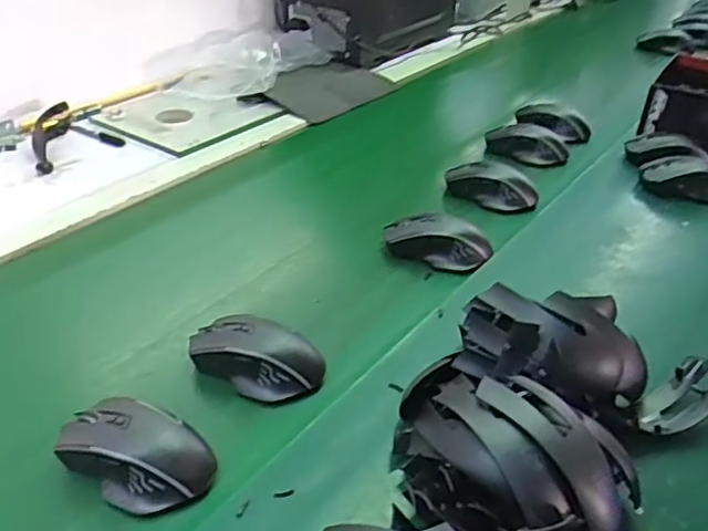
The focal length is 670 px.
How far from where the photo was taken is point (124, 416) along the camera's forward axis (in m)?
0.477

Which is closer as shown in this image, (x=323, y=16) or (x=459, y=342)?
(x=459, y=342)

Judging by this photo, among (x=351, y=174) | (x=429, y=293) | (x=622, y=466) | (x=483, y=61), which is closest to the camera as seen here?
(x=622, y=466)

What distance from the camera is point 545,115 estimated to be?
992mm

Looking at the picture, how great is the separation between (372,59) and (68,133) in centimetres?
54.8

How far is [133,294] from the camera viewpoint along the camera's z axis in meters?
0.649

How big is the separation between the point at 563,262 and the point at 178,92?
65.7 centimetres

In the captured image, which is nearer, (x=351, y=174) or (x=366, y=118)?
(x=351, y=174)

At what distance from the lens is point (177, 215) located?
0.777 m

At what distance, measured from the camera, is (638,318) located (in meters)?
0.813

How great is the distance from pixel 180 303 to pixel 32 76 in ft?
1.767

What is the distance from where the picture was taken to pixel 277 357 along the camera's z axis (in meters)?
0.539

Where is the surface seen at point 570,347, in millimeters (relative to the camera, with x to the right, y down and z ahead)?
(164, 62, 504)

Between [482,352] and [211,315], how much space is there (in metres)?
0.262

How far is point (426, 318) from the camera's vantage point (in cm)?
63.7

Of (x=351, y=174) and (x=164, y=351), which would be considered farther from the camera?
(x=351, y=174)

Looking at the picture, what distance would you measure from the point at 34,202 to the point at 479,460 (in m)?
0.636

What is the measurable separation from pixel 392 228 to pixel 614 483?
15.32 inches

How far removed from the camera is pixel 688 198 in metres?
0.827

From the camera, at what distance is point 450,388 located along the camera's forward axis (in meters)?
0.469

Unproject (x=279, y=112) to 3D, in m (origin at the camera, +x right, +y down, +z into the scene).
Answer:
(-0.117, -0.239, 1.041)

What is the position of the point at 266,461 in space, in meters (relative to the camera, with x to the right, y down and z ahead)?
(-0.065, 0.145, 0.492)

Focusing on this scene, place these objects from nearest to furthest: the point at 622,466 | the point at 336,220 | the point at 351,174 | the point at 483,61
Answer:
the point at 622,466
the point at 336,220
the point at 351,174
the point at 483,61
